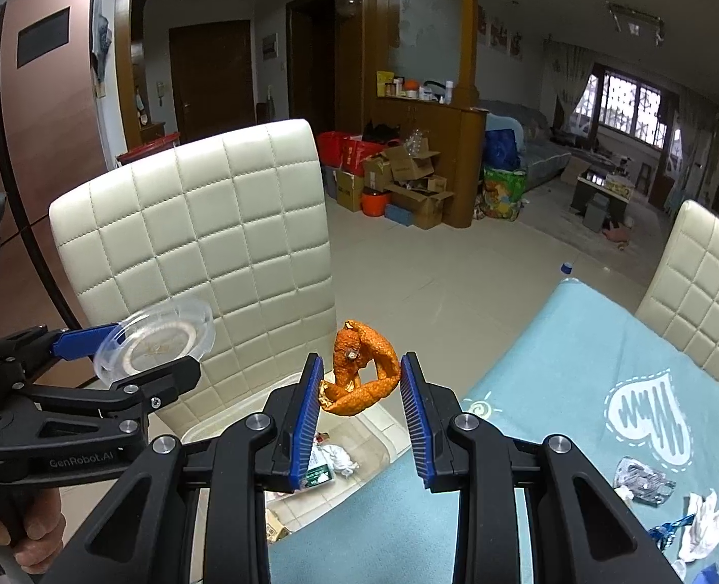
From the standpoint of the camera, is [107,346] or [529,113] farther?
[529,113]

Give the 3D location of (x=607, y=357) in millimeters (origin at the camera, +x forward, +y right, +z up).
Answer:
(297, 313, -84)

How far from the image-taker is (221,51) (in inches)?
104.92

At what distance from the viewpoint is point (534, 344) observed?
1.062 ft

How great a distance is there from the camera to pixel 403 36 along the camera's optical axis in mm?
1818

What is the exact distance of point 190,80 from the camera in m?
2.65

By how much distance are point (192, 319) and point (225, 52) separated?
4163 millimetres

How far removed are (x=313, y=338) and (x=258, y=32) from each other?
4.09 metres

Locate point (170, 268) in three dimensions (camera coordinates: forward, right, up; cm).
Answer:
(36.2, -25.1, 3.1)

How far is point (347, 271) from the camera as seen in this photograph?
68.81 inches

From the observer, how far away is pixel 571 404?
255mm

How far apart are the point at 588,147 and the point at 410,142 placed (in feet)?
14.22

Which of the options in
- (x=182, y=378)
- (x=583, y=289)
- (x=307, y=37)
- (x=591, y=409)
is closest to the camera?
(x=182, y=378)

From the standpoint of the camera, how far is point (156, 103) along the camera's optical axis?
2535mm

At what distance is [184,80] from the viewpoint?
2.60 meters

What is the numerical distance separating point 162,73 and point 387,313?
363.3 cm

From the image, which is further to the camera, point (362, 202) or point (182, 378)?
point (362, 202)

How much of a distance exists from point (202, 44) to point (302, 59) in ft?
4.43

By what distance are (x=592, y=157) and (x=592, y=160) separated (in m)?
0.29

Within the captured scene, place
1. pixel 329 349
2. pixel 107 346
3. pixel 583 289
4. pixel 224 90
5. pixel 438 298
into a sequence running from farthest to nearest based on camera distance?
pixel 224 90, pixel 438 298, pixel 329 349, pixel 583 289, pixel 107 346

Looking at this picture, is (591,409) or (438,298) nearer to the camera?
(591,409)

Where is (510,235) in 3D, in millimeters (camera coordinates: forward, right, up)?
(2112, 1120, 417)

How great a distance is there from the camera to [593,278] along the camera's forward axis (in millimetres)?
1713
